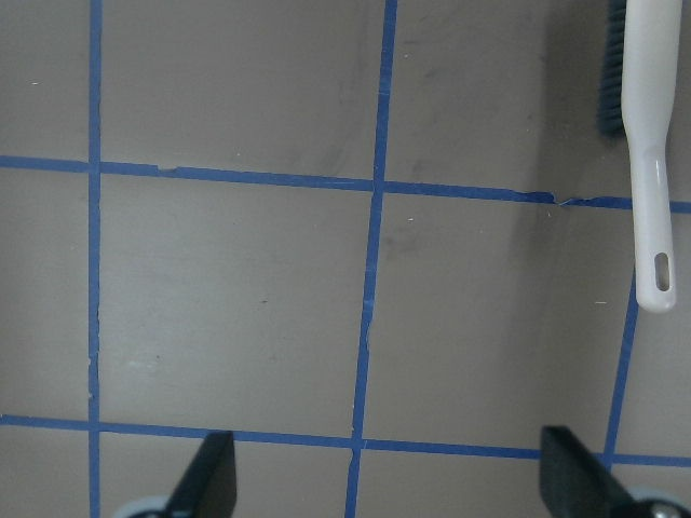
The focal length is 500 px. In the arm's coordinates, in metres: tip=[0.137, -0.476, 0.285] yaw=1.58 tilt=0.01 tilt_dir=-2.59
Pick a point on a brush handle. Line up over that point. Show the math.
Brush handle: pixel (653, 21)
Going straight down, the gripper lands at: (363, 295)
Offset right in the image ≈ 0.212 m
Offset up in the image ≈ 0.212 m
Image right, in the arm's axes = (cos(yaw), sin(yaw)) = (cos(1.58), sin(1.58)) = (-0.009, 1.000)
Image up, in the arm's axes = (-sin(yaw), cos(yaw)) = (-1.000, -0.009)
Move = offset right × image right + offset up × image up = 0.212 × (-0.009, 1.000) + 0.212 × (-1.000, -0.009) = (-0.214, 0.210) m
New position = tip + move = (0.137, -0.476) + (-0.214, 0.210) = (-0.077, -0.266) m
Length of the move = √((-0.214)² + 0.210²) = 0.300 m
Lined up already (within 0.02 m)? 0.300 ≥ 0.02, so no
